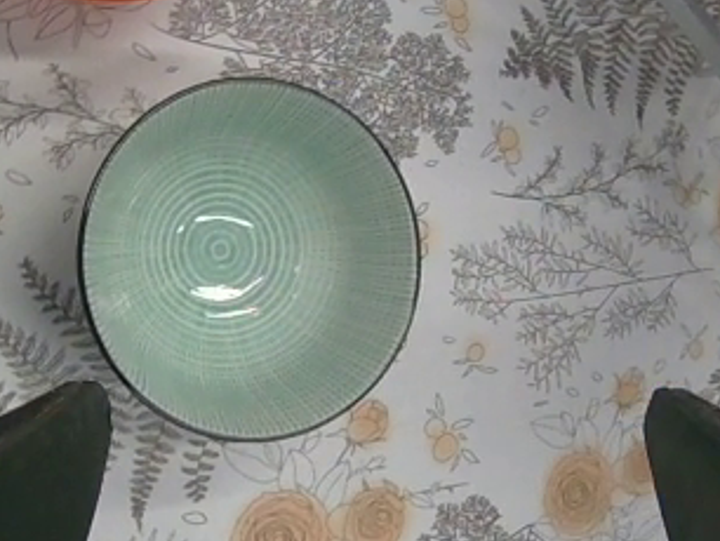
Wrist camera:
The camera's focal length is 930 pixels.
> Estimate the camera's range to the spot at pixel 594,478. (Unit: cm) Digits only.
42.2
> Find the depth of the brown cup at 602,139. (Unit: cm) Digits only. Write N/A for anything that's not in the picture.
N/A
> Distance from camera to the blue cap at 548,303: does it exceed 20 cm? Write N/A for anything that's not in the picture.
N/A
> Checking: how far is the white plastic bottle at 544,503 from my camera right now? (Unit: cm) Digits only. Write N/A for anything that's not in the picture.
N/A
